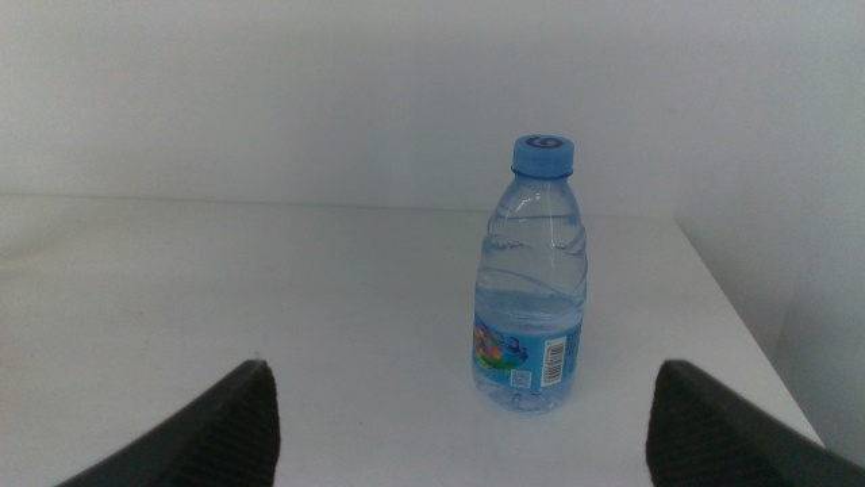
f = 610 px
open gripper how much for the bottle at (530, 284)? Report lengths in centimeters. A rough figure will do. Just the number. 6
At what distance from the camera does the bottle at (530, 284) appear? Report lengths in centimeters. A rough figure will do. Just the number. 34
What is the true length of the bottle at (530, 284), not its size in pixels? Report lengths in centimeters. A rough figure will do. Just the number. 17
